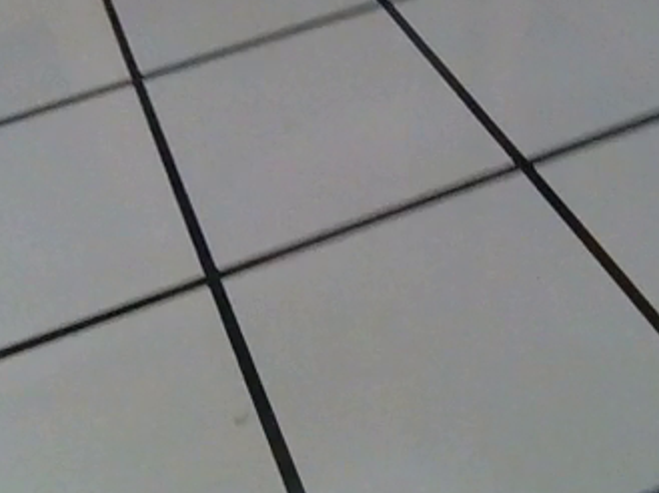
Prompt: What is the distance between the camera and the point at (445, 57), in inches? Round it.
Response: ~11 in

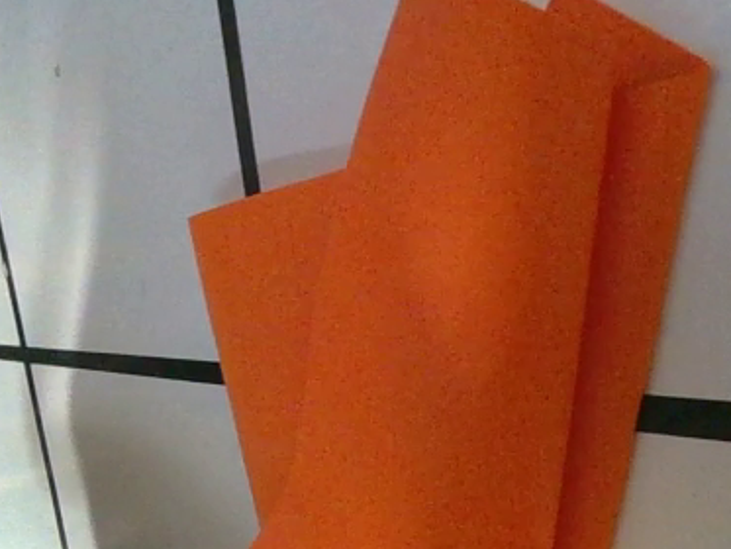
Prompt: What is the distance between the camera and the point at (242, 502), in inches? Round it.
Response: ~5 in

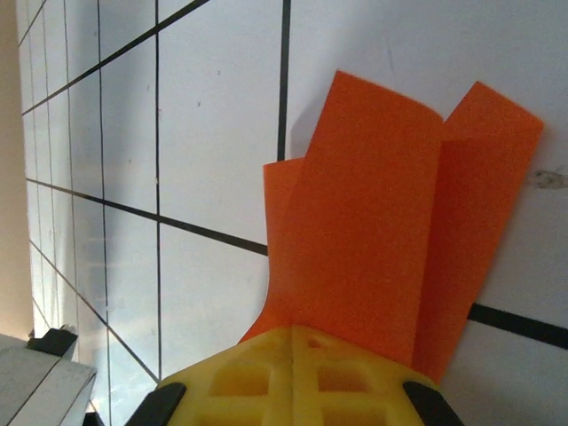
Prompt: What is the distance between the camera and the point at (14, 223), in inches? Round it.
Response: ~24 in

